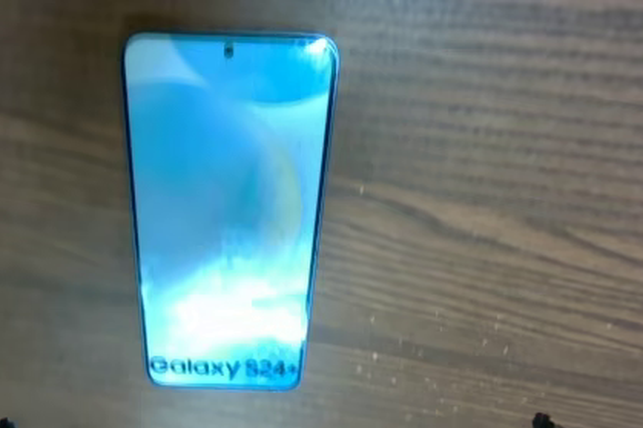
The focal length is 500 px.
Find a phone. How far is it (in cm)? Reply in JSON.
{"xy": [229, 92], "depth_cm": 17.4}
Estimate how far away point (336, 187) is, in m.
0.201
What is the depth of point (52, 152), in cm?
19.2
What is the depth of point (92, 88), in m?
0.181
